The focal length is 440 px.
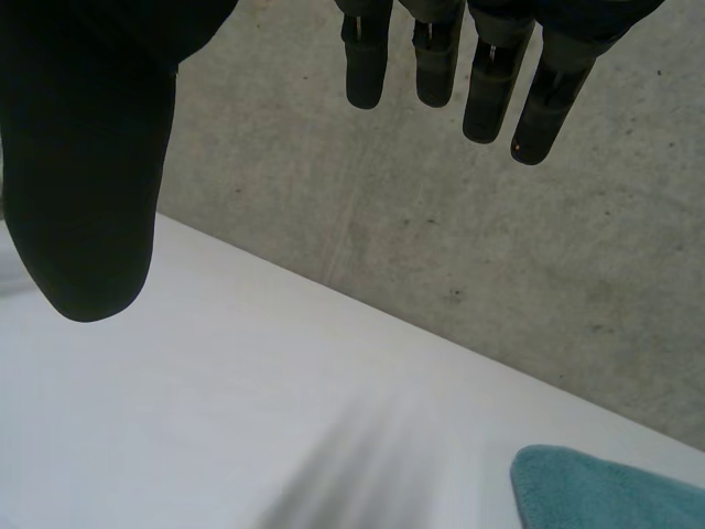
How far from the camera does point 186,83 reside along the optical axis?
786mm

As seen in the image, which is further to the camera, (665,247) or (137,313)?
(665,247)

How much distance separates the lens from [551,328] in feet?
2.104

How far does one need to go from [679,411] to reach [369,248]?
0.500 m

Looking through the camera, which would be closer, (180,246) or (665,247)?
(665,247)

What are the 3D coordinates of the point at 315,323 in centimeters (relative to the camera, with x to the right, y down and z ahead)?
(-4.5, 8.6, 59.7)

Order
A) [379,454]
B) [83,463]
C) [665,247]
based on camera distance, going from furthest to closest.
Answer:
[665,247] → [379,454] → [83,463]

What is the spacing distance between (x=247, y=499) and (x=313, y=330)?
0.958 feet

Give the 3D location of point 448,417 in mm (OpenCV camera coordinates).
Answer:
(108, 169, 467)

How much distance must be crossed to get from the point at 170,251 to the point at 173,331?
249 millimetres

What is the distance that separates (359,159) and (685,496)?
0.560 m

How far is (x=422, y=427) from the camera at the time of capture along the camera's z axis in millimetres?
435

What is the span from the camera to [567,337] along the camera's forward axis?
63.5 cm

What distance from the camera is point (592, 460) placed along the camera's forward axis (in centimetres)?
37.8

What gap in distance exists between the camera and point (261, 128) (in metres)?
0.749

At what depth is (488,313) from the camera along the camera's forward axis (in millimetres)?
669

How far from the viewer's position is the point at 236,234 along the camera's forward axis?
802 millimetres

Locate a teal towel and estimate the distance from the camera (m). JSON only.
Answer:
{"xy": [600, 494], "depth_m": 0.332}
